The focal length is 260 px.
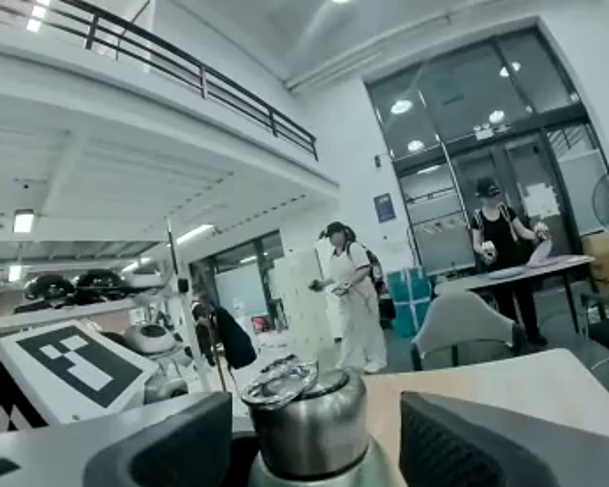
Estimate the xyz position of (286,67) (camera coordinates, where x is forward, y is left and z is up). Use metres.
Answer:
(4.475, 0.360, 3.275)

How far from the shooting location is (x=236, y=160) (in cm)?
258.7

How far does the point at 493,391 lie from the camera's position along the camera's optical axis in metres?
0.385

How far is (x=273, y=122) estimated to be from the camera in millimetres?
3676

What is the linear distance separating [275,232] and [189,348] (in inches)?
146.72

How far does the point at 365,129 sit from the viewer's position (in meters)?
4.354

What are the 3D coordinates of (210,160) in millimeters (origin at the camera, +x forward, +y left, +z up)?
(2498, 924, 819)

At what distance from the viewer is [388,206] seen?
162.17 inches

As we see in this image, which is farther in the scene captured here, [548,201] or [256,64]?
[256,64]

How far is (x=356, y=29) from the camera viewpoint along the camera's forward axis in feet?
12.593

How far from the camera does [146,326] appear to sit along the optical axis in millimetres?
1587

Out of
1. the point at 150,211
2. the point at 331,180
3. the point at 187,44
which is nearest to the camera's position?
the point at 187,44

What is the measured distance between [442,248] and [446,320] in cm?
300.3

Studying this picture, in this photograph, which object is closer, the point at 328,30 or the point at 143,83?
the point at 143,83

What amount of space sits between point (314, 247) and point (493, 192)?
2984 millimetres

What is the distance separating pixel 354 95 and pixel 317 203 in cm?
208.5

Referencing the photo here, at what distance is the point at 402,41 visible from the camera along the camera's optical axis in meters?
3.833

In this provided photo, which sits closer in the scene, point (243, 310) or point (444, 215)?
point (444, 215)

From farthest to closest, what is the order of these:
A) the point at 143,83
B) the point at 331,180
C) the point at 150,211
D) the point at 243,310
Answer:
the point at 243,310
the point at 331,180
the point at 150,211
the point at 143,83

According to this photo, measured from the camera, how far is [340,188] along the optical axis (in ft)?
14.880

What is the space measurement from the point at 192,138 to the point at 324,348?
349.1 cm

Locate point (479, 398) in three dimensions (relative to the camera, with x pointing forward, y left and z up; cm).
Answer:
(38.2, -32.1, -28.1)

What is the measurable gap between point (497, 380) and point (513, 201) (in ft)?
13.723
